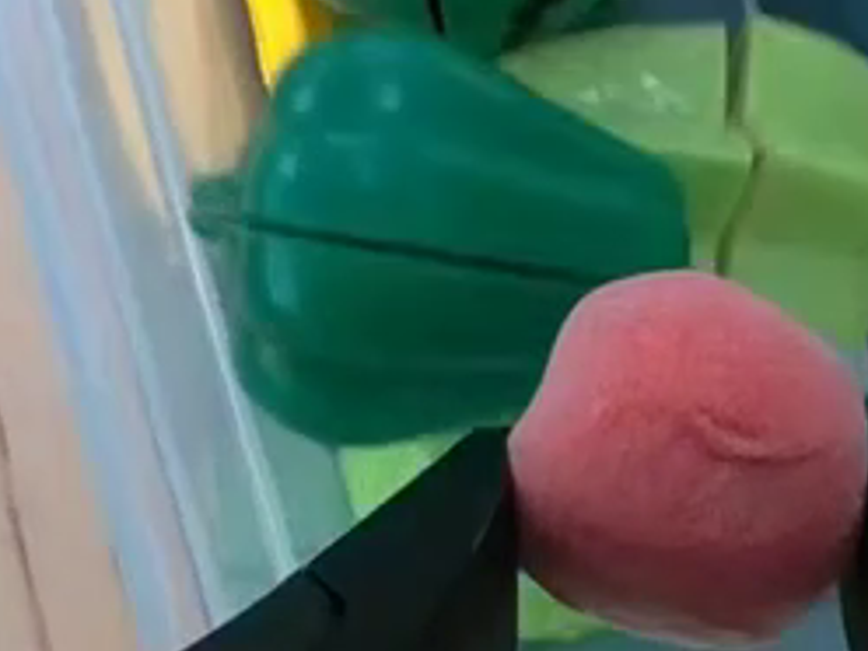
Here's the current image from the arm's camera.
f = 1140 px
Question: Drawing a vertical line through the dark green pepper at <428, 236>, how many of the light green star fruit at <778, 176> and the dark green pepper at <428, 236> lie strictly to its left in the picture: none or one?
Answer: none

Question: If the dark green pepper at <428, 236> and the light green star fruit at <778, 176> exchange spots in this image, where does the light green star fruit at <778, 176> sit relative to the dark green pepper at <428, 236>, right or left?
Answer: left

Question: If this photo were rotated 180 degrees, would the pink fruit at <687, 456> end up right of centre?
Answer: no

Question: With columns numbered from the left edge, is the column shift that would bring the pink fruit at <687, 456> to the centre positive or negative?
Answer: negative

